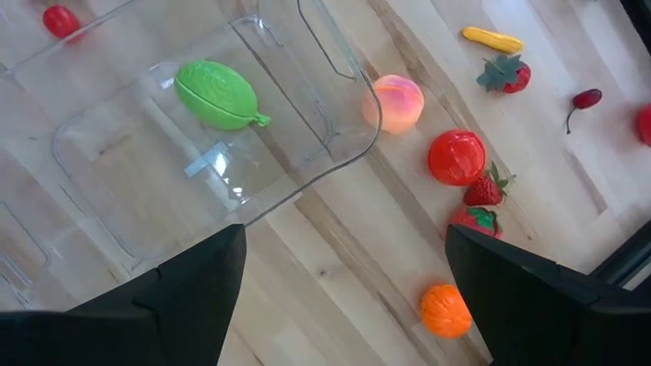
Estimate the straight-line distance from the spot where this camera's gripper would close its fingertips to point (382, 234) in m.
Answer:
0.238

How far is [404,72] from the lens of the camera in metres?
0.332

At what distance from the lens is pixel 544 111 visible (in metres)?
0.357

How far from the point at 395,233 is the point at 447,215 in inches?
2.34

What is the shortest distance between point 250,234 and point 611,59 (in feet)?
1.425

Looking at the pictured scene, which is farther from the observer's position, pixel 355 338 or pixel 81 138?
pixel 355 338

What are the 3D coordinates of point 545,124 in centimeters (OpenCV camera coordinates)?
(24.2, -6.2, 35.9)

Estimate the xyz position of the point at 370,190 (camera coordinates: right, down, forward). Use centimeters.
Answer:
(4.8, 0.9, 33.5)

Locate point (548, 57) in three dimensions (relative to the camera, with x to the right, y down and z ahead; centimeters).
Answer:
(24.3, -13.4, 35.4)

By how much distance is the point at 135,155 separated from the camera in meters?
0.300

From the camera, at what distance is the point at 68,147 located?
29.1cm

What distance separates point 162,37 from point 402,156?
0.251m

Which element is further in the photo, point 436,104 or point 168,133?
point 436,104

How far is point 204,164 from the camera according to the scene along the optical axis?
0.309 meters

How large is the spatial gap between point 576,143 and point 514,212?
10.6cm

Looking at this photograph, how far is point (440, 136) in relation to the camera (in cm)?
31.9

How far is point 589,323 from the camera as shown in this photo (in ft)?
0.197

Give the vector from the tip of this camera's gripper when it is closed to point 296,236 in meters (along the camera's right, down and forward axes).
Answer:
(-0.037, 0.035, 0.217)

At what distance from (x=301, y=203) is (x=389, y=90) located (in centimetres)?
13.2

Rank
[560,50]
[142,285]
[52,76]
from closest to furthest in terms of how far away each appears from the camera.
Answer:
1. [142,285]
2. [52,76]
3. [560,50]

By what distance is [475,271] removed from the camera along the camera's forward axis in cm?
9.2

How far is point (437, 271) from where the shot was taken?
0.351 meters

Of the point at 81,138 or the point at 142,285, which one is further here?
the point at 81,138

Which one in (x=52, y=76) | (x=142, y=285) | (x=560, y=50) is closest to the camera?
(x=142, y=285)

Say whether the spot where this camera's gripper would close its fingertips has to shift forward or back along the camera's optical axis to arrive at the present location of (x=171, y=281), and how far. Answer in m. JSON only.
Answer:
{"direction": "back", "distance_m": 0.043}

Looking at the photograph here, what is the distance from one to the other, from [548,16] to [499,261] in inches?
15.22

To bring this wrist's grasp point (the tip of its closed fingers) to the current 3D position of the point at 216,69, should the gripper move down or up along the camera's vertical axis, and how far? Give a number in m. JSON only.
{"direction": "up", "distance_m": 0.106}
